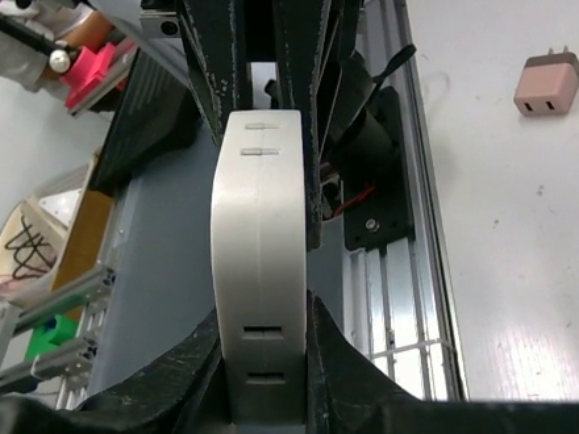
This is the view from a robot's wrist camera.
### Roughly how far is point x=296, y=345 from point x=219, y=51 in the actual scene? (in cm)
The segment joining point x=296, y=345 and point x=219, y=51 has a length of 8.1 cm.

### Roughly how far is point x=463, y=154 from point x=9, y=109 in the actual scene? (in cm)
The segment joining point x=463, y=154 and point x=9, y=109 has a length of 255.3 cm.

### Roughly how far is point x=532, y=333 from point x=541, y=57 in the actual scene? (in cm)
The segment joining point x=532, y=333 and point x=541, y=57 has a length of 23.8 cm.

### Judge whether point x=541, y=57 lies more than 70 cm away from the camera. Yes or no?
No.

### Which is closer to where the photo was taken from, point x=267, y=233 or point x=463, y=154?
Of point x=463, y=154 and point x=267, y=233, the one nearer the lens is point x=267, y=233.

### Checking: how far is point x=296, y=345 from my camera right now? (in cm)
From the viewpoint of this photo, point x=296, y=345 is 9.7 cm away.

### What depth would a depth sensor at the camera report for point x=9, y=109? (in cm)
Point x=9, y=109 lies at roughly 249.3 cm from the camera.

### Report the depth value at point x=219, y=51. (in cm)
The depth of point x=219, y=51 is 13.7 cm.

